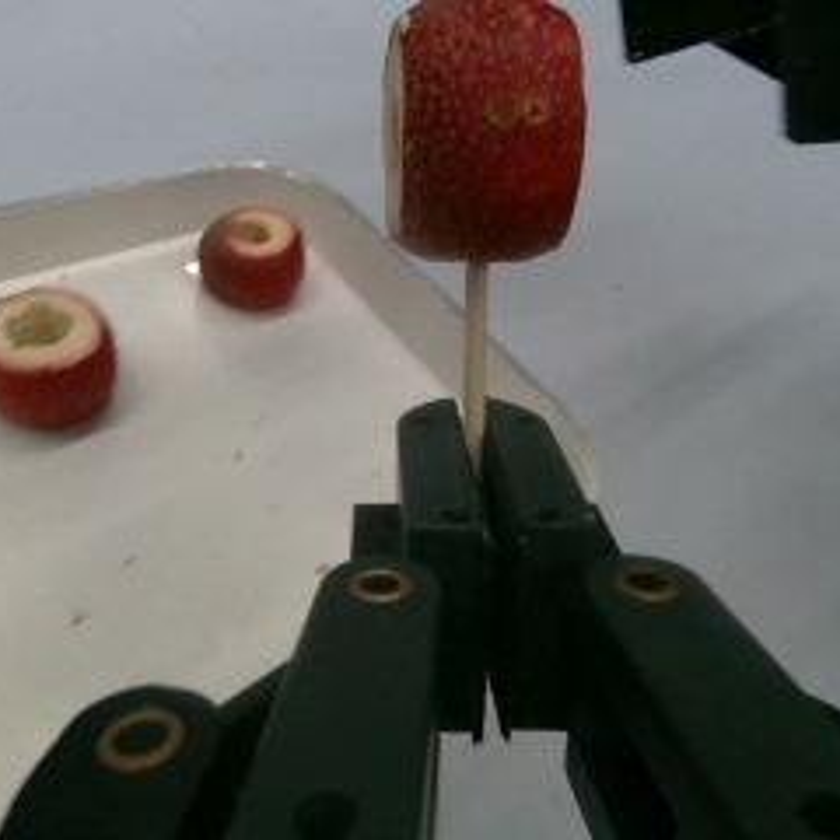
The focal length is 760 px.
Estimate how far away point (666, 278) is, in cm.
26.6
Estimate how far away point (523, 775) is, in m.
0.144
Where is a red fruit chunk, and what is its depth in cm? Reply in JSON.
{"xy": [43, 355], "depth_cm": 15.9}
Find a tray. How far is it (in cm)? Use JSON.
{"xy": [43, 568], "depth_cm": 15.0}
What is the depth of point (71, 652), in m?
0.140
